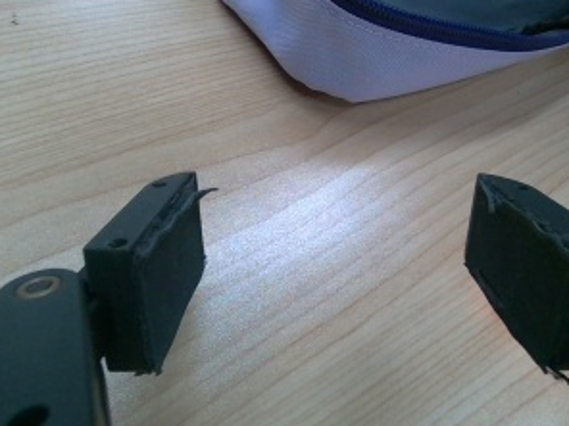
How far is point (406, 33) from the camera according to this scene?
13.5cm

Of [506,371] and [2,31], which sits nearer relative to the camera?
[506,371]

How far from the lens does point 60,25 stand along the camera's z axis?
15.8 cm

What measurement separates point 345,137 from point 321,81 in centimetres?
2.3

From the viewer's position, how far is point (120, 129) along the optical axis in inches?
5.61

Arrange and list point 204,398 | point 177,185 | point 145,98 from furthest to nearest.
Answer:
point 145,98, point 204,398, point 177,185

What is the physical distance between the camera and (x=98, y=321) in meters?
0.068

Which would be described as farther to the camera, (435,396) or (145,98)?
(145,98)

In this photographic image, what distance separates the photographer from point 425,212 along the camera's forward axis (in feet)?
0.503

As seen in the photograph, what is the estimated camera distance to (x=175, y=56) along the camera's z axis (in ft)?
0.534

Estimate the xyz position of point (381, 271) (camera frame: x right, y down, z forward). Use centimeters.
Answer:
(3.3, 2.0, 13.8)

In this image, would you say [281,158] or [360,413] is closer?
[360,413]

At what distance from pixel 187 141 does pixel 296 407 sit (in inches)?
3.62

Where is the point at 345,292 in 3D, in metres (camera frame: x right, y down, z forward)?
(0.019, 0.025, 0.131)

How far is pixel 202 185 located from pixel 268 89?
0.052m

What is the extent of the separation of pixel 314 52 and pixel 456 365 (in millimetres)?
115

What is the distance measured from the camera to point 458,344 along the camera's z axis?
13.1cm

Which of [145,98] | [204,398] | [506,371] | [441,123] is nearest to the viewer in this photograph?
[204,398]

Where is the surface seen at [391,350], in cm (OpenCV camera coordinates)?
(3.3, 4.2, 12.6)

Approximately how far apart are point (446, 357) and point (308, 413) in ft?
0.156

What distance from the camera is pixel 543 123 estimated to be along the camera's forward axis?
194 millimetres

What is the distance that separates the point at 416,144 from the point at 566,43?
72 mm

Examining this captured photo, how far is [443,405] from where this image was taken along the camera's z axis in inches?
4.76
